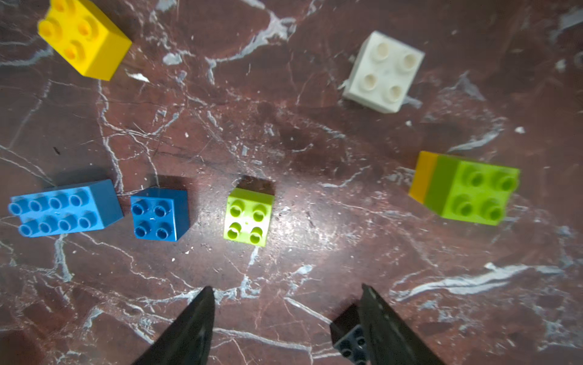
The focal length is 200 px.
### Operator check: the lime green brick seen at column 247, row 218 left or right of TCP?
left

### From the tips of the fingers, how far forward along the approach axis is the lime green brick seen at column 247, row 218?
2.2 inches

